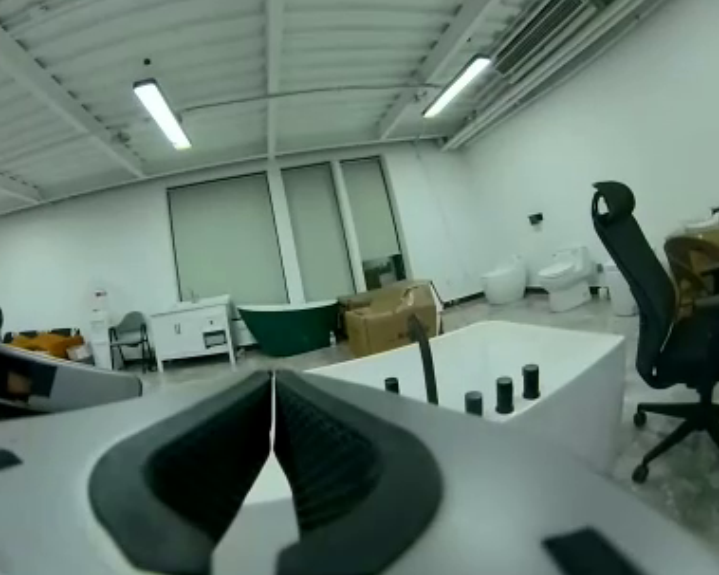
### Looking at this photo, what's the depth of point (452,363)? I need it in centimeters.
144.5 cm.

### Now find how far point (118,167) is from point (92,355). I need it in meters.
2.751 m

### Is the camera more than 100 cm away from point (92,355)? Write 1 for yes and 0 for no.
1

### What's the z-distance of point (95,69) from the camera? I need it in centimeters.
Its depth is about 120.6 cm.

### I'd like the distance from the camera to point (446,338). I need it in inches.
About 57.8 in from the camera.

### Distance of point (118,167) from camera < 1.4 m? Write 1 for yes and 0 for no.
0

